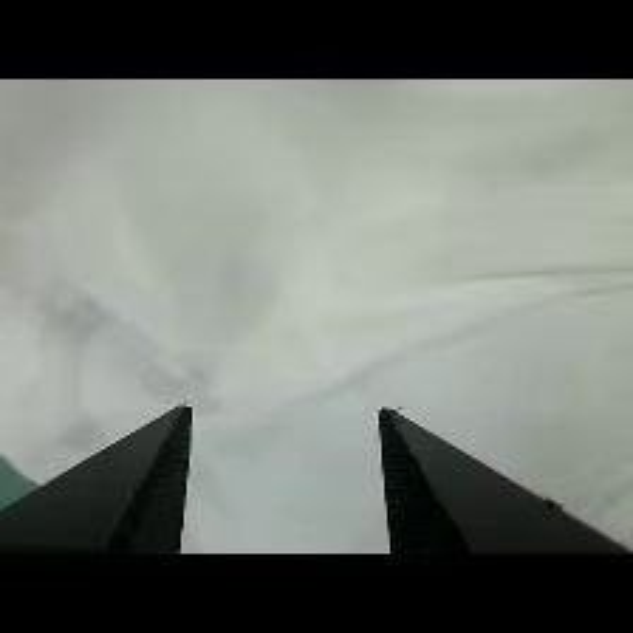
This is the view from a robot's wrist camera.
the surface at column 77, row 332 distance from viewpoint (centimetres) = 22
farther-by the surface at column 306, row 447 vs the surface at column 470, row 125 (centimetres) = 7
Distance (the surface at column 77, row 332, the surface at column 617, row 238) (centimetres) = 17
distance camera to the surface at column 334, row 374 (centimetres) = 24
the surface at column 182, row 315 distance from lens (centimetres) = 22
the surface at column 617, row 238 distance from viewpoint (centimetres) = 21
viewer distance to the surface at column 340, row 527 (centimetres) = 28
